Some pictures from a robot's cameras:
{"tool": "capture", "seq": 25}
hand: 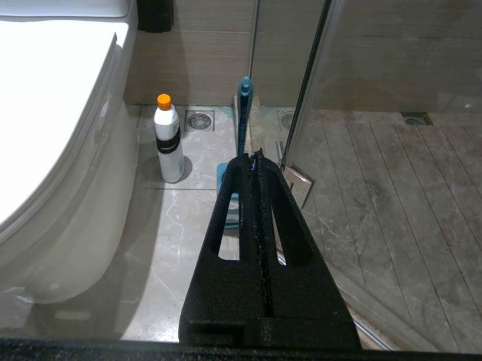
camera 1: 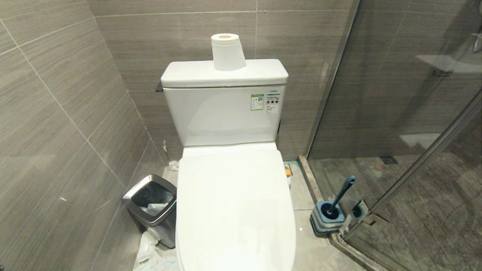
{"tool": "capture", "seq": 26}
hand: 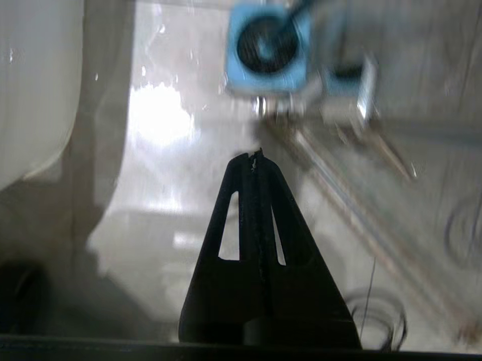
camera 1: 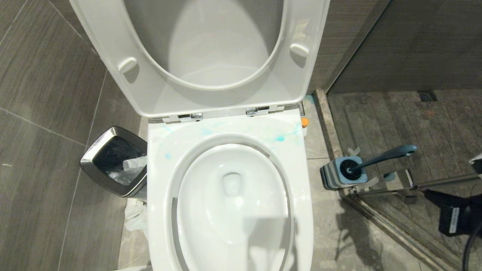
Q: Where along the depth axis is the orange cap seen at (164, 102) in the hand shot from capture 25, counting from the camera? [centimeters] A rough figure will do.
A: ~69 centimeters
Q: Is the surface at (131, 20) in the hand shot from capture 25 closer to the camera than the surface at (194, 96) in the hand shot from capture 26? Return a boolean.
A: False
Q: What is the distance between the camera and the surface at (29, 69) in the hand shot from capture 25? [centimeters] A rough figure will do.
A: ~50 centimeters
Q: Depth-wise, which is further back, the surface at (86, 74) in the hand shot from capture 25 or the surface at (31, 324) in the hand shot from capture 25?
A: The surface at (31, 324) in the hand shot from capture 25
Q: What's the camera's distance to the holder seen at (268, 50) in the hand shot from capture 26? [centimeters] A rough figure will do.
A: ~38 centimeters
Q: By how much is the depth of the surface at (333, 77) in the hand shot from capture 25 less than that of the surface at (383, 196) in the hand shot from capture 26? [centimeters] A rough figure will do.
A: 18 centimeters
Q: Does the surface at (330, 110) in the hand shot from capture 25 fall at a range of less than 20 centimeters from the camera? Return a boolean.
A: False
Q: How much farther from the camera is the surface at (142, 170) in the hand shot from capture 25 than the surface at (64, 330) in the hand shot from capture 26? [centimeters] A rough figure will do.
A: 28 centimeters
